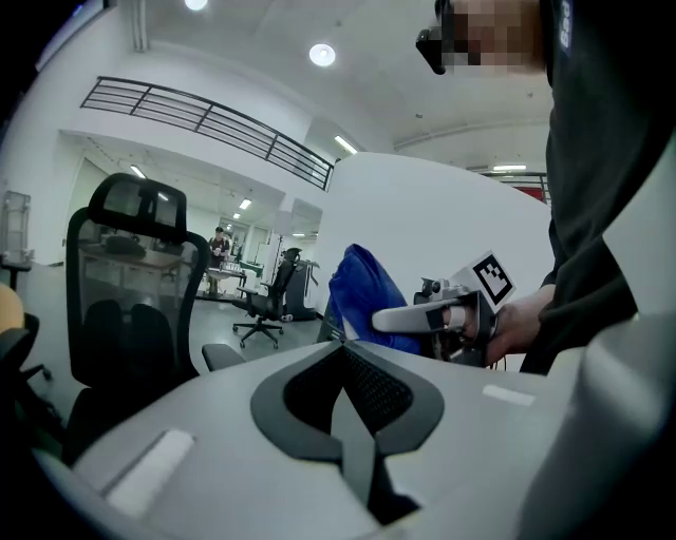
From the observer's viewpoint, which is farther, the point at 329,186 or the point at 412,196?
the point at 329,186

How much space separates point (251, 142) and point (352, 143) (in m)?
3.06

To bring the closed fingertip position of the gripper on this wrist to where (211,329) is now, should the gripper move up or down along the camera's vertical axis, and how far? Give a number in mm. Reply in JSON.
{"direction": "down", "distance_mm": 730}

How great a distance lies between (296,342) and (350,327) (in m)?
2.09

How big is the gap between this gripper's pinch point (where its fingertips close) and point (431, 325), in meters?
0.09

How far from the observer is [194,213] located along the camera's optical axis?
14.036 feet

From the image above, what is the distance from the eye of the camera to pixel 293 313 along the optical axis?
2.63 m

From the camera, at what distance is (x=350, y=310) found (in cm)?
16.4

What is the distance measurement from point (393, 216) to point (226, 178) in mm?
3409

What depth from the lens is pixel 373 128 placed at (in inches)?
160.83

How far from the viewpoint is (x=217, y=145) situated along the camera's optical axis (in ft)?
6.81

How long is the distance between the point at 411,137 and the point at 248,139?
494.4 centimetres

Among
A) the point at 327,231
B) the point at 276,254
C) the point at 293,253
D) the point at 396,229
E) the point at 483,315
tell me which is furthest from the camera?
the point at 327,231

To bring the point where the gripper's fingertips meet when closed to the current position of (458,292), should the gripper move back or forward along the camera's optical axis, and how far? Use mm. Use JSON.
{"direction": "forward", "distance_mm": 56}

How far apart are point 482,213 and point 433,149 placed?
15.378 ft

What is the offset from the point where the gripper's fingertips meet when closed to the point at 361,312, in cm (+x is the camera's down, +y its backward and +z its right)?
(-0.4, -5.3, 1.5)

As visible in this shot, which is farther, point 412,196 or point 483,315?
point 412,196

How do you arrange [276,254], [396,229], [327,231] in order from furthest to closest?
[327,231] → [276,254] → [396,229]

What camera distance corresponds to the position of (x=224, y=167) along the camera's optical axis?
2256 mm

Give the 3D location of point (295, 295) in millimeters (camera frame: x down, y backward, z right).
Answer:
(521, -2680, -779)

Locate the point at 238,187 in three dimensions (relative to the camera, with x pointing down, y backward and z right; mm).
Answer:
(-1830, -3100, -2358)

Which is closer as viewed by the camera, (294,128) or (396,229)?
(396,229)

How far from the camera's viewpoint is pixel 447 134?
3509 mm

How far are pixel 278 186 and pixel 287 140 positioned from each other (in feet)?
3.99

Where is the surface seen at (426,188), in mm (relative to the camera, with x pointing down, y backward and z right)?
(-1122, -1998, 1238)

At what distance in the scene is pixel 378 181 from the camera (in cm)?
266.8

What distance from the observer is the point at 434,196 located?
1898mm
